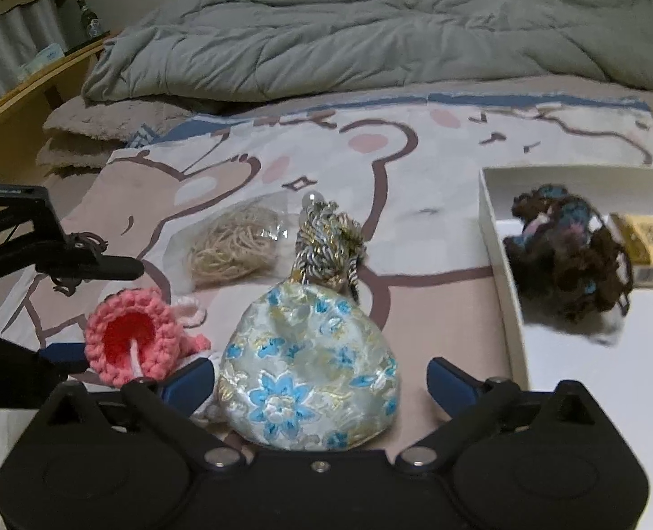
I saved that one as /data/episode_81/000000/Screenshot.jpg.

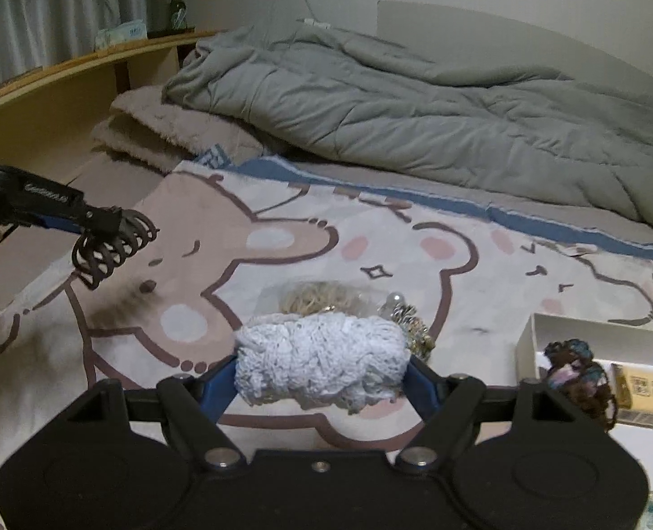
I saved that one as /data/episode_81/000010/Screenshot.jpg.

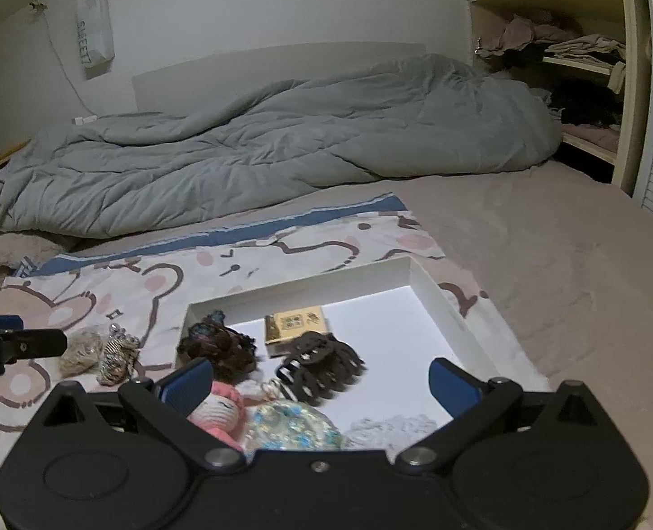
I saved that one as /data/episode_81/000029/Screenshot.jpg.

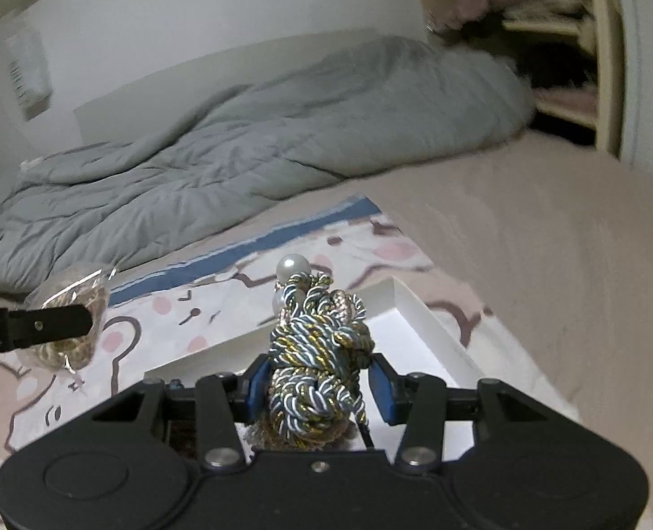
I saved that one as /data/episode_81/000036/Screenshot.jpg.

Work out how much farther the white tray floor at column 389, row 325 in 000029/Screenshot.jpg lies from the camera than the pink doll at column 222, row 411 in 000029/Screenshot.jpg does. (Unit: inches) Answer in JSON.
{"result_in": 5.2}

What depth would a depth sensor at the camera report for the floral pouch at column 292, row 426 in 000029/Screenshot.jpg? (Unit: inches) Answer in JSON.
{"result_in": 10.7}

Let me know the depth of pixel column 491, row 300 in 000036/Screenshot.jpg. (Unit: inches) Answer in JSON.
{"result_in": 15.7}

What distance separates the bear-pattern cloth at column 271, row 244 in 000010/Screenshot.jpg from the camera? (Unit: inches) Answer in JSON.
{"result_in": 17.1}

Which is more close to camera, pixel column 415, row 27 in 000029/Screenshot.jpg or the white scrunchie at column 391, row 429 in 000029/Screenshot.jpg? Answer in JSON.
{"result": "white scrunchie at column 391, row 429 in 000029/Screenshot.jpg"}

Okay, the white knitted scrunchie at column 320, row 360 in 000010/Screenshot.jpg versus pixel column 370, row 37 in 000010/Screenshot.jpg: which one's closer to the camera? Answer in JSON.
{"result": "white knitted scrunchie at column 320, row 360 in 000010/Screenshot.jpg"}

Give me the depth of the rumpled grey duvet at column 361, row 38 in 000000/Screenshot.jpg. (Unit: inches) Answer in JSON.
{"result_in": 20.2}

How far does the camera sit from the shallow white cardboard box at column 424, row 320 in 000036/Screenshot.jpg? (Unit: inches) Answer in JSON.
{"result_in": 13.1}

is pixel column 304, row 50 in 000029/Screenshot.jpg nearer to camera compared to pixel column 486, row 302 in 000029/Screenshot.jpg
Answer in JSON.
{"result": false}

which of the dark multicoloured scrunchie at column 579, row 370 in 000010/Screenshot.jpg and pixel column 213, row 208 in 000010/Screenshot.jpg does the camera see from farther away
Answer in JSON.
{"result": "pixel column 213, row 208 in 000010/Screenshot.jpg"}

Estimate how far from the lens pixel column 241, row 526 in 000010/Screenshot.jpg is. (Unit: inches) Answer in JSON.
{"result_in": 1.5}

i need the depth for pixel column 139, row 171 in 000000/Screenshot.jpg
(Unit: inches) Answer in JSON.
{"result_in": 18.3}

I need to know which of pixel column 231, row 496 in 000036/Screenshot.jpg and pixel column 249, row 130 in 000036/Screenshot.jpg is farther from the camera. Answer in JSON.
{"result": "pixel column 249, row 130 in 000036/Screenshot.jpg"}

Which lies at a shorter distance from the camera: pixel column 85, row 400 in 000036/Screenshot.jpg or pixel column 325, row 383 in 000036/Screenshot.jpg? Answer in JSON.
{"result": "pixel column 325, row 383 in 000036/Screenshot.jpg"}

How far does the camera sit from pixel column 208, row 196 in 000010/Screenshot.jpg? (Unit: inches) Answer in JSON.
{"result_in": 20.5}

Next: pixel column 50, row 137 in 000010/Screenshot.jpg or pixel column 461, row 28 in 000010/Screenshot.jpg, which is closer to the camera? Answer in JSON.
{"result": "pixel column 50, row 137 in 000010/Screenshot.jpg"}

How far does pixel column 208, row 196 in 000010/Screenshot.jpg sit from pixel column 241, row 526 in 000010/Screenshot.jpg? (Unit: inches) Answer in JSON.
{"result_in": 21.2}

